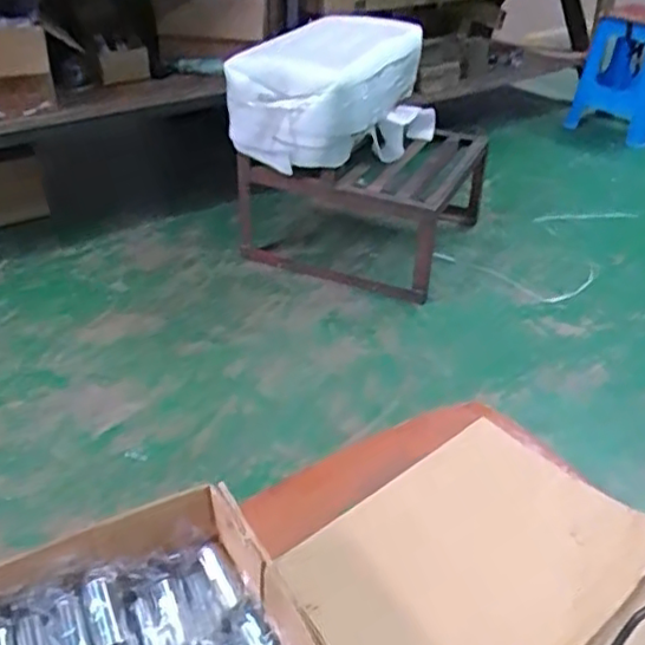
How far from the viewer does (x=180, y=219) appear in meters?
2.06

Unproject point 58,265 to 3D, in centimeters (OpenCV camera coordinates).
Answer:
(-67.2, -14.6, 183.8)

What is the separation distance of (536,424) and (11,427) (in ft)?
3.46

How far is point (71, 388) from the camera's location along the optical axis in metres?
1.50

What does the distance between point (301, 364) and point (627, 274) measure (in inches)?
39.71

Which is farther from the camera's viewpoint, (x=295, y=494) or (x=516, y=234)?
(x=516, y=234)

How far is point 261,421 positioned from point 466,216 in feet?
3.40

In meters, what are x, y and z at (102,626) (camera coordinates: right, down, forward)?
(-0.126, 0.174, 0.409)

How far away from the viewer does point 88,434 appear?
1.45 m

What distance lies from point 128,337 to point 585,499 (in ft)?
4.07

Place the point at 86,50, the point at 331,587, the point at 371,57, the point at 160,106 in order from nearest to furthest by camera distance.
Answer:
the point at 331,587
the point at 371,57
the point at 160,106
the point at 86,50

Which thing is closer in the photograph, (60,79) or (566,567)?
(566,567)

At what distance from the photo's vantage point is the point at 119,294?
1813 mm

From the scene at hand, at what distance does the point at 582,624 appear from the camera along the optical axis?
465 millimetres

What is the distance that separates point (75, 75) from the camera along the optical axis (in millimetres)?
2057

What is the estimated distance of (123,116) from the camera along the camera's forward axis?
2.09 meters

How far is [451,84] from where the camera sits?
2.71 meters

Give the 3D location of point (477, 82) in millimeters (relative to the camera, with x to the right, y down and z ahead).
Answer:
(602, -931, 2785)

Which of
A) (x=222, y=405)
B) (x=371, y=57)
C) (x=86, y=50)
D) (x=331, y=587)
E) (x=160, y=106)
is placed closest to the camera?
(x=331, y=587)

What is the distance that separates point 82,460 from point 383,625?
1021 mm

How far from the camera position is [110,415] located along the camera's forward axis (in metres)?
1.48

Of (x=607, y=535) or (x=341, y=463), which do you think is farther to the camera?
(x=341, y=463)

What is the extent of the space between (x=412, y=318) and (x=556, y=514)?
46.72 inches
